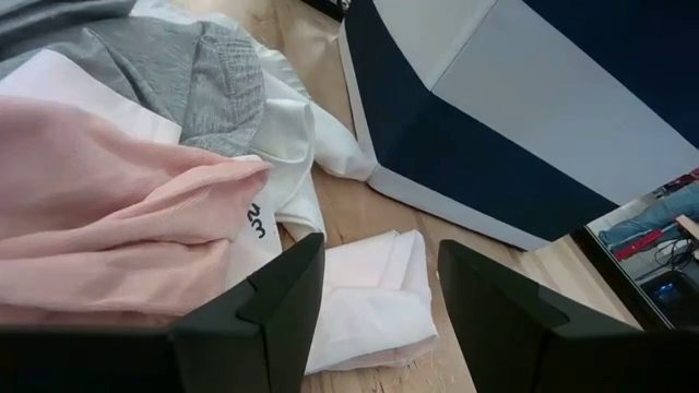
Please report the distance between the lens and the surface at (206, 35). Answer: About 195 mm from the camera.
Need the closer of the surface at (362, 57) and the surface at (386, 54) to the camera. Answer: Pretty sure it's the surface at (386, 54).
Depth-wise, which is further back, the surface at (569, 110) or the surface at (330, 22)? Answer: The surface at (330, 22), I'd say.
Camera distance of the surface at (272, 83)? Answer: Around 212 mm.
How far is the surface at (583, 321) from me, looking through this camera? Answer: Close to 58 mm.
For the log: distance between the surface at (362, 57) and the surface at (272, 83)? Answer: Roughly 134 mm in a straight line.
